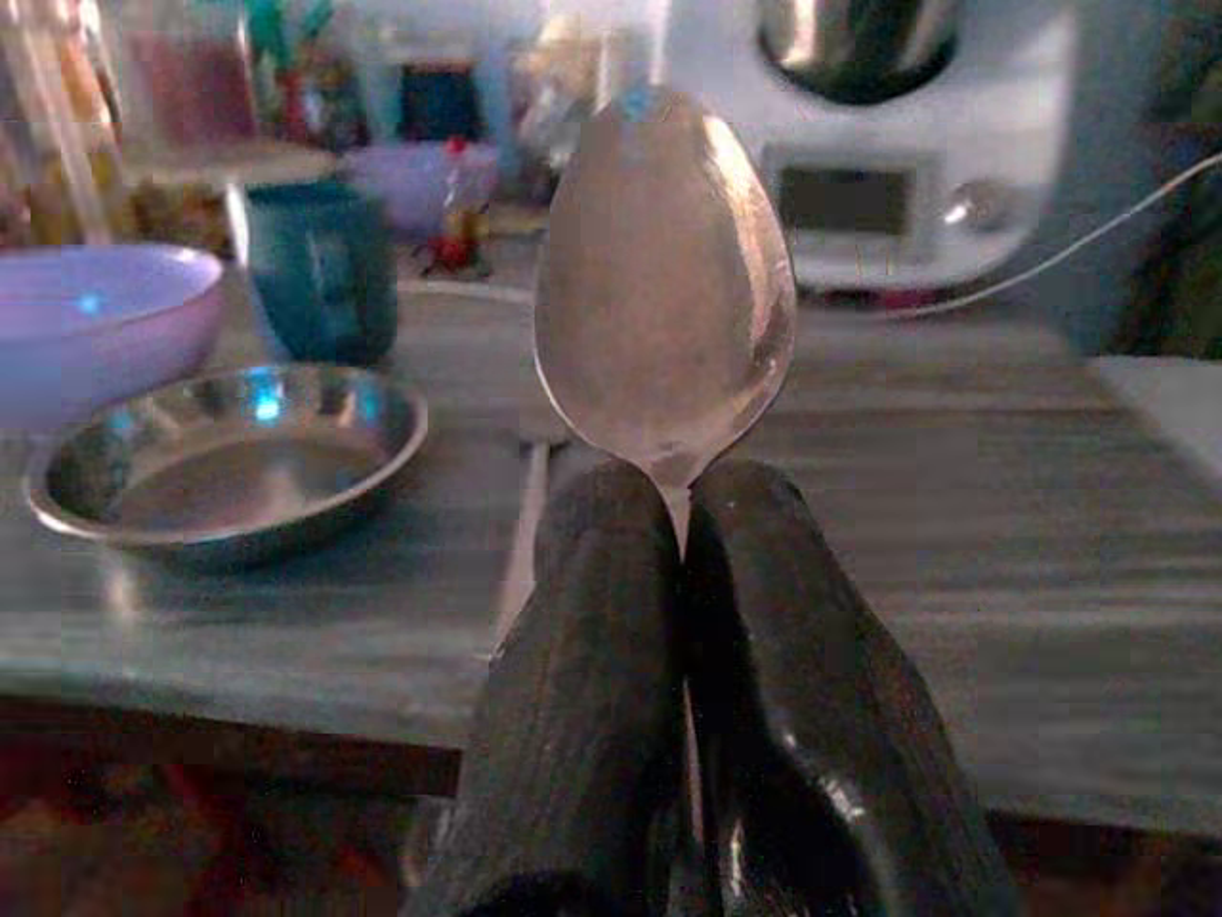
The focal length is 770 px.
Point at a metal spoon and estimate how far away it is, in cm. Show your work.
Pixel: (661, 306)
Endpoints: (571, 430), (746, 154)
Size in pixels = sqrt((746 - 571)**2 + (430 - 154)**2) = 327 px
Actual size ~ 5.1 cm
Distance = focal length * actual size / size in pixels = 770 * 5.1 / 327 = 12.0 cm
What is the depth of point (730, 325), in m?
0.118
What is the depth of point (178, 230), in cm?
68.5
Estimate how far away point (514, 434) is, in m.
0.405
